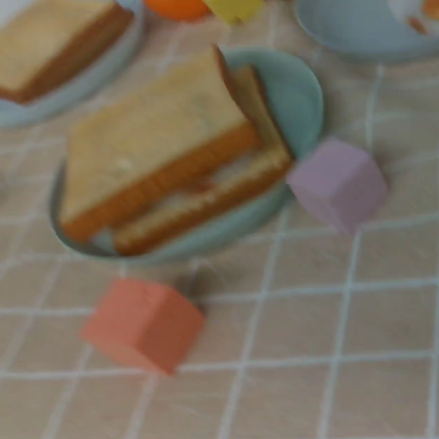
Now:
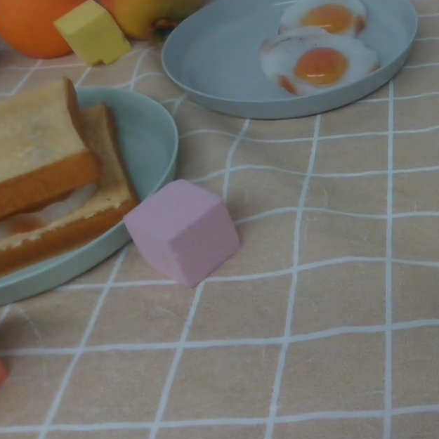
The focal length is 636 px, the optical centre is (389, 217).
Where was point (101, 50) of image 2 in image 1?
[237, 9]
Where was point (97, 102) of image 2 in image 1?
[243, 64]
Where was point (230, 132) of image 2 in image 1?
[367, 80]
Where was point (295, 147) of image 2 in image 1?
[430, 90]
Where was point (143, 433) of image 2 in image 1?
[325, 366]
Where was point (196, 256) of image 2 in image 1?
[351, 206]
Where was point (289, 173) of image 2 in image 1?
[427, 116]
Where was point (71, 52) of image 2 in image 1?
[210, 12]
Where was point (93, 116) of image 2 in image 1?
[243, 80]
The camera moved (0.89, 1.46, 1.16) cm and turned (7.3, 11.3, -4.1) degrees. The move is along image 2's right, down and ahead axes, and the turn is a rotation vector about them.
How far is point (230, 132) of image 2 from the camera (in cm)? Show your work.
Same point in image 1: (367, 80)
Lens distortion: small
Corrected for the turn = (367, 80) rotated by (-7.3, -11.3, 4.1) degrees = (248, 155)
Parallax in y = 155 − 132 = 23 px
Pixels from centre = 155 − 217 = -62 px
Depth = (focal length × move down − pixels from centre × move ahead) ÷ parallax = (636 × 1.46 − (-62) × 1.16) ÷ 23 = (928.56 − (-71.92)) ÷ 23 = 1000.48 ÷ 23 = 43.5 cm
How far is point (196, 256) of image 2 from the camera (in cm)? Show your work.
Same point in image 1: (351, 206)
Lens distortion: small
Corrected for the turn = (351, 206) rotated by (-7.3, -11.3, 4.1) degrees = (219, 281)
Parallax in y = 281 − 256 = 25 px
Pixels from centre = 281 − 217 = 64 px
Depth = (focal length × move down − pixels from centre × move ahead) ÷ parallax = (636 × 1.46 − 64 × 1.16) ÷ 25 = (928.56 − 74.24) ÷ 25 = 854.32 ÷ 25 = 34.2 cm
